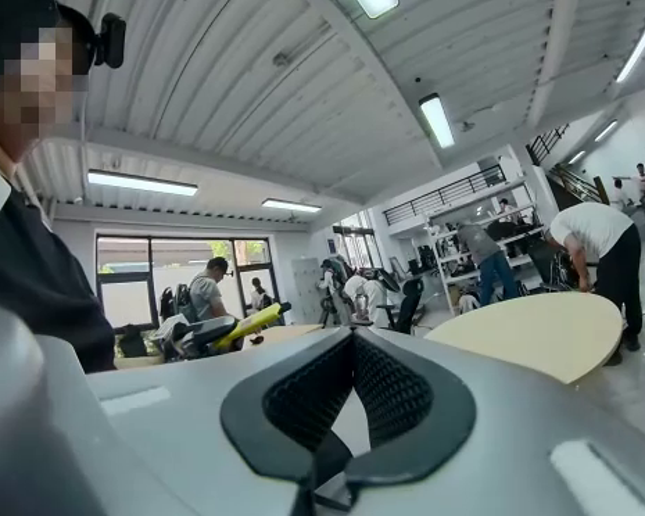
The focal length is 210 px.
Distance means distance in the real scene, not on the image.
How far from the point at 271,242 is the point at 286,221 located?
2.236ft

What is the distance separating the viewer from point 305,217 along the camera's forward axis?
4.97 meters

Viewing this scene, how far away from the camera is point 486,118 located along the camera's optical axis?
2102mm

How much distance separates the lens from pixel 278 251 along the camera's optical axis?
4861 millimetres

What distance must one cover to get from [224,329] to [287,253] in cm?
476.0

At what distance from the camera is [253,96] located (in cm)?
147.6

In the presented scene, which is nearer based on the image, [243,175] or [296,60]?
[296,60]

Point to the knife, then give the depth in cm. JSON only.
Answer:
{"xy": [248, 323], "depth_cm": 33.3}

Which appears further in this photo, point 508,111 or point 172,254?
point 172,254

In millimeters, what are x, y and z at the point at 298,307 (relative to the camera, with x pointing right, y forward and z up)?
(-521, 4604, -1077)

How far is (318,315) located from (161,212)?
3753mm

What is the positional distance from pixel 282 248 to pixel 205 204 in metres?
2.04

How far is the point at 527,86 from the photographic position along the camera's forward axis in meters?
1.35

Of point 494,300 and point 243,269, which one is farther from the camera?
point 243,269

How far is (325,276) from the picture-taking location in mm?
4727

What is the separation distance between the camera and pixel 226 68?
1147mm

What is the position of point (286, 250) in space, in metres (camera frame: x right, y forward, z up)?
(-0.864, 5.026, 0.174)

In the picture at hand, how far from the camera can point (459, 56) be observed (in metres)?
1.12

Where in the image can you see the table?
(544,332)
